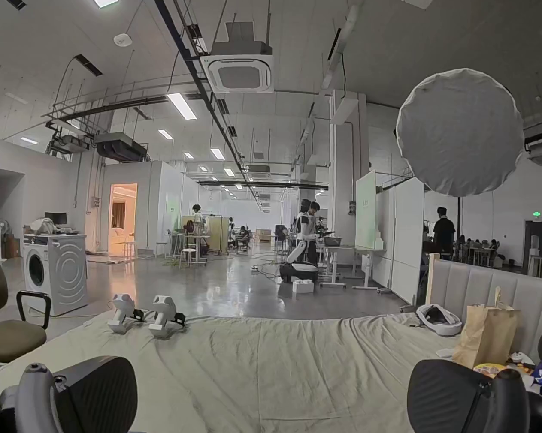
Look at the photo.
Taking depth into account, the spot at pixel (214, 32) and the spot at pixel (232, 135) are 13 feet apart.
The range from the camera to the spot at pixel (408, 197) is 10 feet.
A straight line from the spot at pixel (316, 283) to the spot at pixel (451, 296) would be 11 feet long.
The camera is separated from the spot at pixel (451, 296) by 4 feet.
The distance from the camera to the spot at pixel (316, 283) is 14 feet.
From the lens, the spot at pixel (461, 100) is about 3 feet away.
